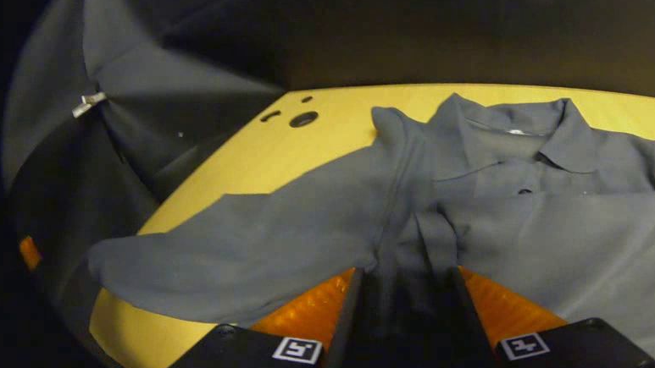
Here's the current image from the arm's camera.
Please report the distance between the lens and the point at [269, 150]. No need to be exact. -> 17 inches
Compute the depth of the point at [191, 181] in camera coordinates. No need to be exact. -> 17 inches
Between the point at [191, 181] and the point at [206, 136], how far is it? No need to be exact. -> 9 inches
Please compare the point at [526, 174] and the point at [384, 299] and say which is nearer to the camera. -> the point at [384, 299]
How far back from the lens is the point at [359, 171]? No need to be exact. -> 11 inches
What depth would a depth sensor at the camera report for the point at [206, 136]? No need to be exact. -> 25 inches
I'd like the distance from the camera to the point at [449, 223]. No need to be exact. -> 7 inches
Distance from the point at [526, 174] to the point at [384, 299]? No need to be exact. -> 8 inches
